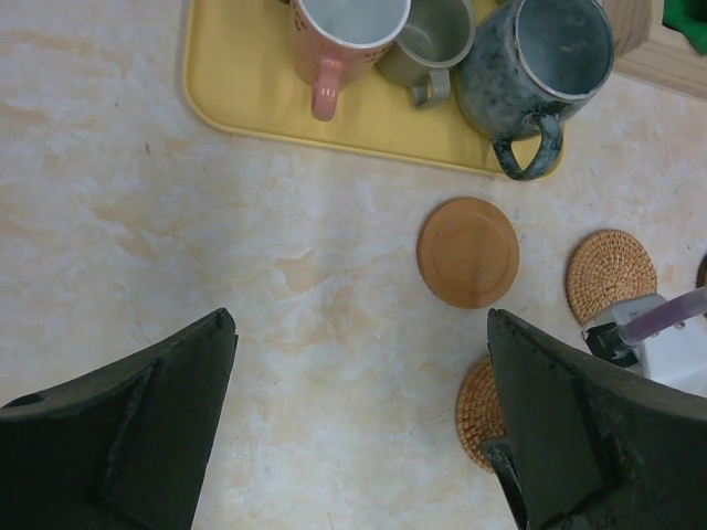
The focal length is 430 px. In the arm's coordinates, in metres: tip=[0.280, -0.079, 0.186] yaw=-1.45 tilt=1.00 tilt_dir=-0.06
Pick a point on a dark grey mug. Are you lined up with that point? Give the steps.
Dark grey mug: at (536, 83)
Spot straight below the gripper: (301, 314)
Offset right in the picture: about 0.136 m
Offset up in the picture: about 0.148 m
Picture right, in the arm's axes = (cos(yaw), sin(yaw)) = (cos(-1.45), sin(-1.45)) = (0.121, -0.993)
Picture up, in the arm's axes = (-sin(yaw), cos(yaw)) = (0.993, 0.121)
Move = offset right * picture right + offset up * picture up = 0.136 * (0.121, -0.993) + 0.148 * (0.993, 0.121) = (0.163, -0.117) m
Target = tip + move = (0.280, -0.079) + (0.163, -0.117) = (0.443, -0.196) m
Distance to move = sqrt(0.163^2 + (-0.117)^2) = 0.201 m
Lined up (within 0.02 m)? 0.201 >= 0.02, so no
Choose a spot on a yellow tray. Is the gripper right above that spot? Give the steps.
Yellow tray: at (244, 87)
Spot straight below the gripper: (301, 314)
Offset right in the picture: about -0.046 m
Offset up in the picture: about 0.162 m
Picture right, in the arm's axes = (cos(yaw), sin(yaw)) = (cos(-1.45), sin(-1.45)) = (0.121, -0.993)
Picture up, in the arm's axes = (-sin(yaw), cos(yaw)) = (0.993, 0.121)
Move = offset right * picture right + offset up * picture up = -0.046 * (0.121, -0.993) + 0.162 * (0.993, 0.121) = (0.155, 0.065) m
Target = tip + move = (0.280, -0.079) + (0.155, 0.065) = (0.435, -0.014) m
Distance to move = sqrt(0.155^2 + 0.065^2) = 0.168 m
Lined up (within 0.02 m)? 0.168 >= 0.02, so no
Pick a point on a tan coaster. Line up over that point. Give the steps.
Tan coaster: at (610, 269)
Spot straight below the gripper: (301, 314)
Offset right in the picture: about 0.275 m
Offset up in the picture: about 0.039 m
Picture right, in the arm's axes = (cos(yaw), sin(yaw)) = (cos(-1.45), sin(-1.45)) = (0.121, -0.993)
Picture up, in the arm's axes = (-sin(yaw), cos(yaw)) = (0.993, 0.121)
Move = offset right * picture right + offset up * picture up = 0.275 * (0.121, -0.993) + 0.039 * (0.993, 0.121) = (0.072, -0.268) m
Target = tip + move = (0.280, -0.079) + (0.072, -0.268) = (0.352, -0.347) m
Distance to move = sqrt(0.072^2 + (-0.268)^2) = 0.278 m
Lined up before the move (within 0.02 m)? 0.278 >= 0.02, so no
